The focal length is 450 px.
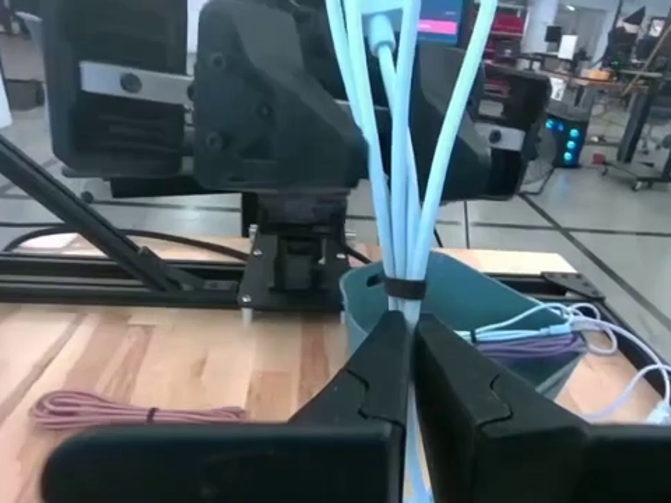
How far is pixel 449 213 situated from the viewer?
331.3 cm

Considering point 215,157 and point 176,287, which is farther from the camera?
point 176,287

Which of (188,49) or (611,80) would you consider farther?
(611,80)

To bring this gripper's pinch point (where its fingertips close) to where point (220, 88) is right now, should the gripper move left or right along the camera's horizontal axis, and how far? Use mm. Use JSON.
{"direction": "left", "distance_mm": 55}

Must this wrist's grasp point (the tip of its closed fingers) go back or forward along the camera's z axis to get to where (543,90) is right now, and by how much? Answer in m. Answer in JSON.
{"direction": "forward", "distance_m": 0.076}

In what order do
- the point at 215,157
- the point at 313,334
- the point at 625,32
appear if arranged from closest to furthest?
the point at 215,157, the point at 313,334, the point at 625,32

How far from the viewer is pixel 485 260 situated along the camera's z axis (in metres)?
0.665

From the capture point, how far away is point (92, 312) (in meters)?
0.493

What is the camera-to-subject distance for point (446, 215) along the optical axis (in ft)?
10.654

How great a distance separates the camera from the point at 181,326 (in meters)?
0.483

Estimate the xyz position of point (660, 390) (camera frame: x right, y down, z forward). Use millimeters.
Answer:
(316, 135, 418)

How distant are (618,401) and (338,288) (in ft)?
0.976

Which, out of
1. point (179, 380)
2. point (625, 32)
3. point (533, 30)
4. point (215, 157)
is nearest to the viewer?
point (215, 157)

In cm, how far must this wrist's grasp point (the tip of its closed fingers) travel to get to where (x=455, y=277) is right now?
38.1

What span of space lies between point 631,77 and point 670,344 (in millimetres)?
3387

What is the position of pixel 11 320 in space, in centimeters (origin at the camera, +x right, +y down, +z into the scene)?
(-32.1, 6.9, 47.4)

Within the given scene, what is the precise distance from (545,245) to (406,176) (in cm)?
313.7

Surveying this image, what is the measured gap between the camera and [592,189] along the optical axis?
4123 mm

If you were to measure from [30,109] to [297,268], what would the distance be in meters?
4.593

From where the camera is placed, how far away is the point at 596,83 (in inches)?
176.10

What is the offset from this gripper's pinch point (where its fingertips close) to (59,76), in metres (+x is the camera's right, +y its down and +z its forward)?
(-0.109, -0.077, 0.048)

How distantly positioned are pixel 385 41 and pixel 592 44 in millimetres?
5748

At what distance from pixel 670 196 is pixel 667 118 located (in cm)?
83.5

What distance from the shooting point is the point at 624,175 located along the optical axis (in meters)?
4.543

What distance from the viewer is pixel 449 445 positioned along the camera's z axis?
7.1 centimetres

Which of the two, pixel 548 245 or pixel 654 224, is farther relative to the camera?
pixel 654 224

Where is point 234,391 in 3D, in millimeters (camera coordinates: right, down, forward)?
(-88, 123, 404)
